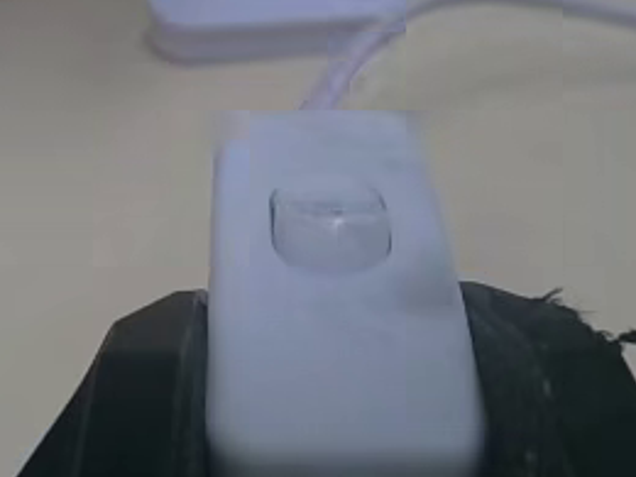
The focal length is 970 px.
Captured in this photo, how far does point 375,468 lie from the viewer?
7.8 centimetres

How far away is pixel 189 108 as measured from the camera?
0.243 m

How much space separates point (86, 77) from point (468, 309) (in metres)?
0.189

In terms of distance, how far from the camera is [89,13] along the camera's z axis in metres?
0.284

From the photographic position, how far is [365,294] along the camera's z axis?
0.285 feet

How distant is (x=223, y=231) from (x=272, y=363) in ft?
0.057

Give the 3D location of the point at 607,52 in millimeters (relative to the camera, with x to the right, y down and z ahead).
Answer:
(77, -50, 263)

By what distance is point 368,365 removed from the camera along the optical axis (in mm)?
82

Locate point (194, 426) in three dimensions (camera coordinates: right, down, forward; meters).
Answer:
(-0.009, 0.014, 0.074)

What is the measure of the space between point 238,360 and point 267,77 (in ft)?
0.597

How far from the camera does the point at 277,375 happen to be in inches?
3.18

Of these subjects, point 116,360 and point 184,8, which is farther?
point 184,8

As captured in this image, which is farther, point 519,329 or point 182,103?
point 182,103

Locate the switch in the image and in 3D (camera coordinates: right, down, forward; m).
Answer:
[341,314], at (0.002, 0.007, 0.085)

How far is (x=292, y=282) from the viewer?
0.088 meters

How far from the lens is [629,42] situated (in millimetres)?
268

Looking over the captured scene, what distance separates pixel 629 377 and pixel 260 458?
0.095ft

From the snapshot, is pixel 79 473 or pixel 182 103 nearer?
pixel 79 473
